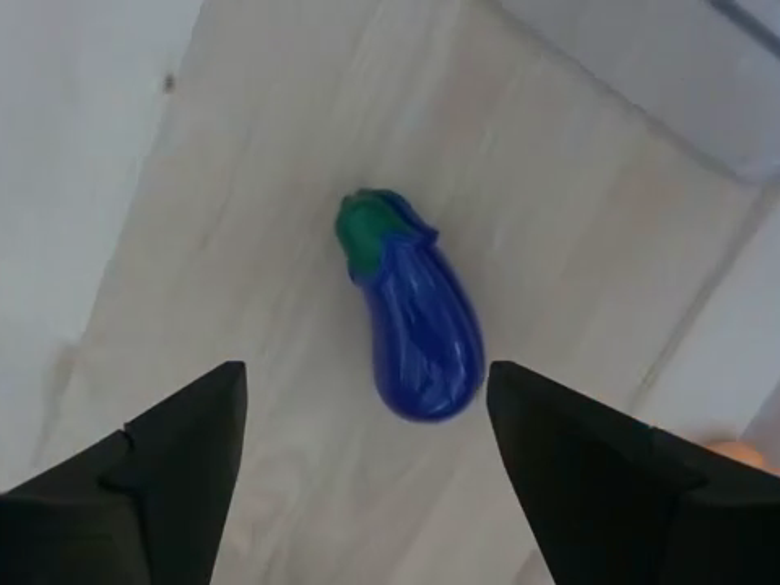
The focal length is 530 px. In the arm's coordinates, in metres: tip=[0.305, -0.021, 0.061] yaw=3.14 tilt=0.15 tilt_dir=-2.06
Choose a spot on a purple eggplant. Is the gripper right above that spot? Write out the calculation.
Purple eggplant: at (415, 325)
Where the gripper would land: (340, 307)
Error right in the image ≈ 0.020 m
Error up in the image ≈ -0.001 m
Image right, in the arm's axes = (cos(yaw), sin(yaw)) = (cos(3.14), sin(3.14)) = (-1.000, 0.002)
Image up, in the arm's axes = (-sin(yaw), cos(yaw)) = (-0.002, -1.000)
Move = error right × image right + error up × image up = 0.020 × (-1.000, 0.002) + (-0.001) × (-0.002, -1.000) = (-0.020, 0.001) m
Goal = tip + move = (0.305, -0.021) + (-0.020, 0.001) = (0.285, -0.020) m
Length of the move = √((-0.020)² + 0.001²) = 0.02002 m
Lined up (within 0.02 m)? 0.02002 ≥ 0.02, so no
